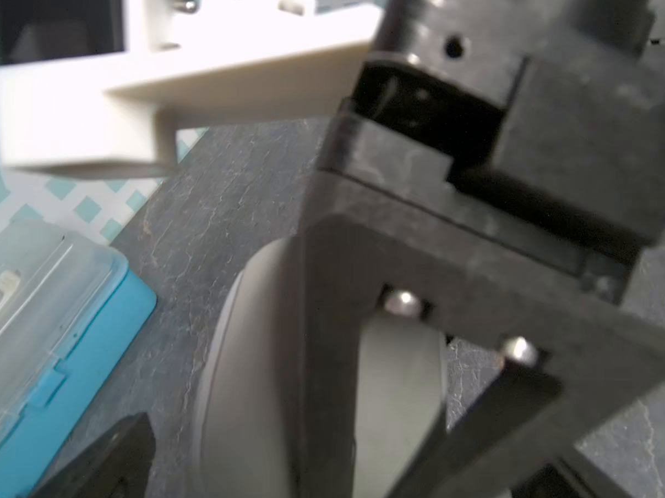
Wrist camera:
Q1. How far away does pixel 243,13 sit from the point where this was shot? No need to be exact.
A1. 9 centimeters

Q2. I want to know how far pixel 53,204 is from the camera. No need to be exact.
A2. 51 centimeters

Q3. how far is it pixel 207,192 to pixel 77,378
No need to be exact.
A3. 27 centimeters

